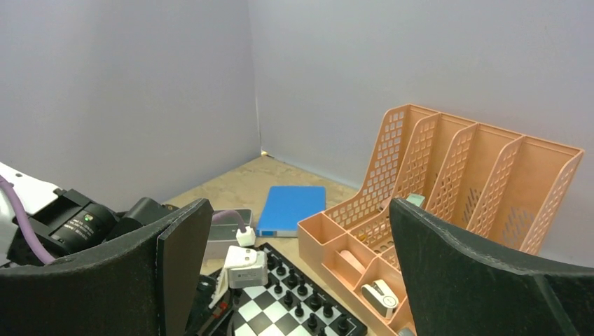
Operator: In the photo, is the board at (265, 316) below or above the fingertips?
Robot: below
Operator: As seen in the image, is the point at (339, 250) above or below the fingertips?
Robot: below
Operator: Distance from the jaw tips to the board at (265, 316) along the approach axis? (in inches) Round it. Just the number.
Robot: 2
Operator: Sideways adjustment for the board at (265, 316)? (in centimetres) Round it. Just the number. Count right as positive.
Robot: -6
